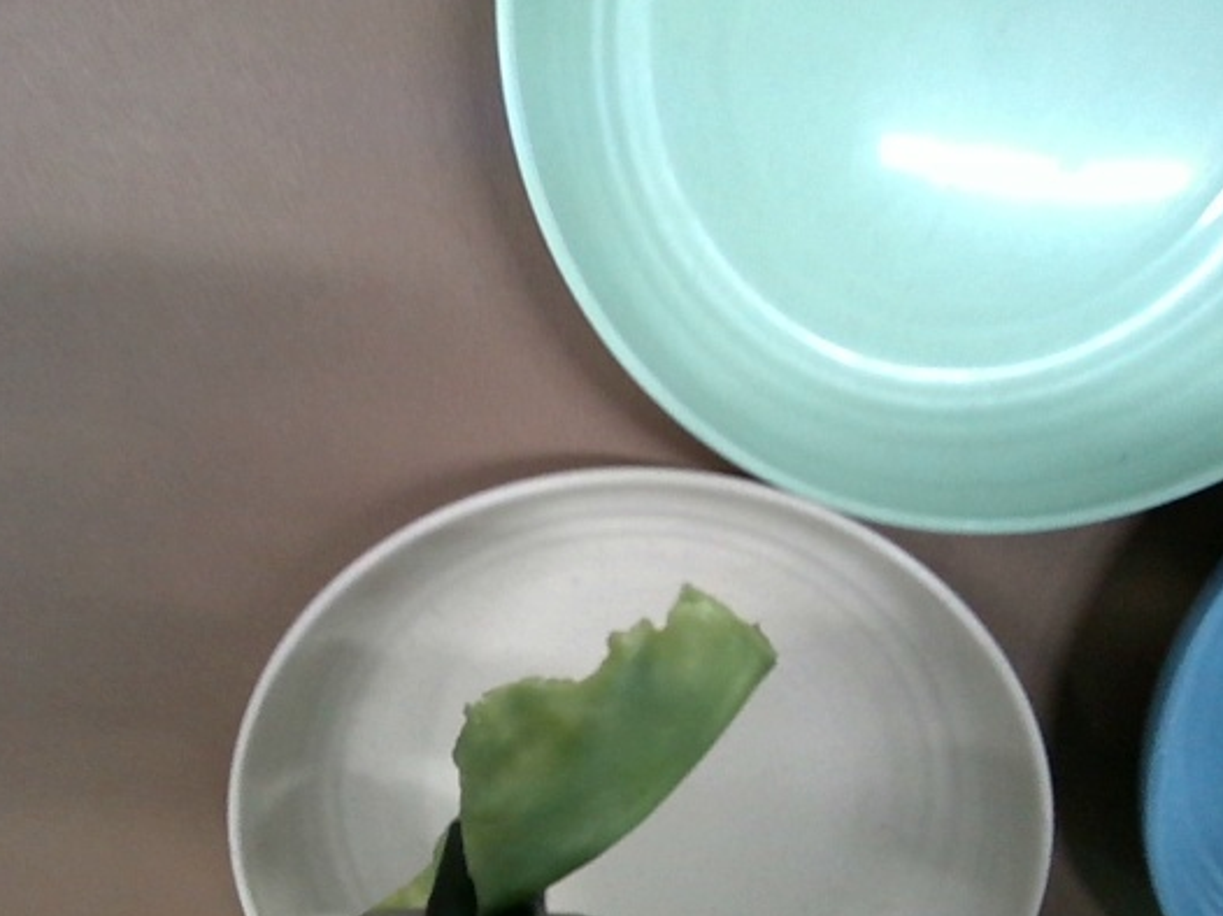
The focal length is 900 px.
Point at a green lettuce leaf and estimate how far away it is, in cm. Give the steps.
Pixel: (605, 745)
Edges: (462, 823), (769, 639)
Apparent span = √((769 − 462)² + (823 − 639)²) = 358 px
True span ≈ 6.0 cm
Depth = focal length × true span / apparent span = 900 × 6.0 / 358 = 15.1 cm
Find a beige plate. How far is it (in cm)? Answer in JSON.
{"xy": [873, 810], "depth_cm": 22.5}
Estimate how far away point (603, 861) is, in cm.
23.8
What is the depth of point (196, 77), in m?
0.191
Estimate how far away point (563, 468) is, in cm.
21.3
